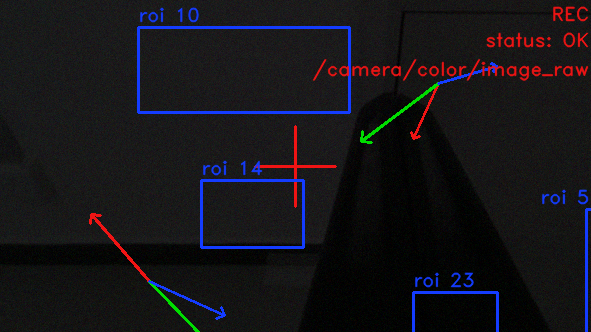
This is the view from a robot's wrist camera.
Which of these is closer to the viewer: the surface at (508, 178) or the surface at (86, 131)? the surface at (508, 178)
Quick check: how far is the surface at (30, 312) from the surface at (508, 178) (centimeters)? 86.4 centimetres
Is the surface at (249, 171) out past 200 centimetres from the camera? no
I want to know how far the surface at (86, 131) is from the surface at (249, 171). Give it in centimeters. 23.8 centimetres
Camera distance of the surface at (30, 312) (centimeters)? 95.5 centimetres
